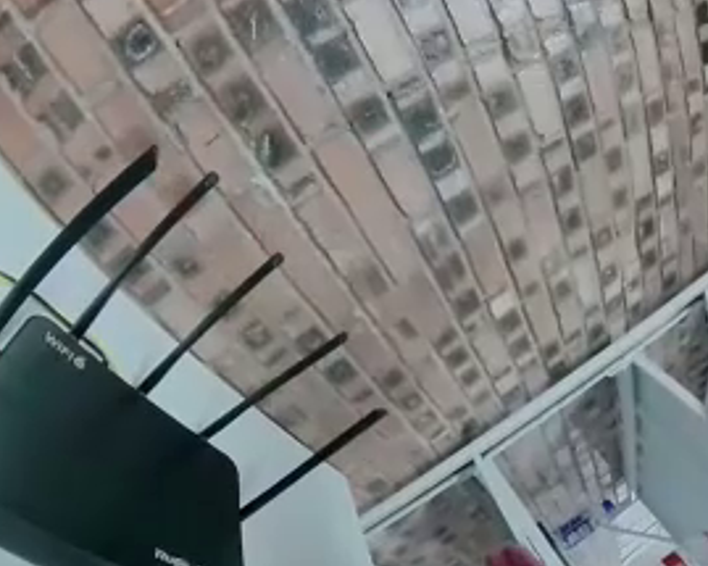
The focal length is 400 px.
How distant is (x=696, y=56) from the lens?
0.57 meters

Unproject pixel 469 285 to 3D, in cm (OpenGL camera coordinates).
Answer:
(19.8, -0.1, -67.0)

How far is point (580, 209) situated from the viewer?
659 mm

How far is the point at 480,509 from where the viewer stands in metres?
0.99

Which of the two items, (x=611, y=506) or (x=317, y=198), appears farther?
(x=611, y=506)

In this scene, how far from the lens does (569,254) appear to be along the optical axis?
692 millimetres

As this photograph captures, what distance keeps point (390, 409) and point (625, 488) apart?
47.85 inches

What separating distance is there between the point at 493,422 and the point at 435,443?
150 millimetres

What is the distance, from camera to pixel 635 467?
103.5 centimetres

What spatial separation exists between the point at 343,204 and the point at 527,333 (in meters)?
0.45

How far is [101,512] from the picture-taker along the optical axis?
23.6 cm

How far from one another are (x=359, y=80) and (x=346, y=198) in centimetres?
15.7

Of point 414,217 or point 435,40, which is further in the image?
point 414,217

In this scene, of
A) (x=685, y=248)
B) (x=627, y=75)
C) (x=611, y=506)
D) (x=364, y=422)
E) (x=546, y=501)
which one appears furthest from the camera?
(x=546, y=501)

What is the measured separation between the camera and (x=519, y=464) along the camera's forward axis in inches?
36.91

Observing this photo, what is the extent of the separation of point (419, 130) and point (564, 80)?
0.26 m

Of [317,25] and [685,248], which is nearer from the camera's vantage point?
[317,25]

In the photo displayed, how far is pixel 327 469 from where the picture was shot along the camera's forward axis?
0.73 metres

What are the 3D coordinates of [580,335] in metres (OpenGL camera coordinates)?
(0.500, -0.104, -0.785)

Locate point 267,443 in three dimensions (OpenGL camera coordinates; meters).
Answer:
(-0.147, -0.251, -0.611)

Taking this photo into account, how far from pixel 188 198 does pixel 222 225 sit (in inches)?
8.49

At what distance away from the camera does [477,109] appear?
0.56 meters

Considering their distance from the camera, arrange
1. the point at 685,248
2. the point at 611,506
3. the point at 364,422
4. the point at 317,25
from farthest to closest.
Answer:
the point at 611,506, the point at 685,248, the point at 317,25, the point at 364,422
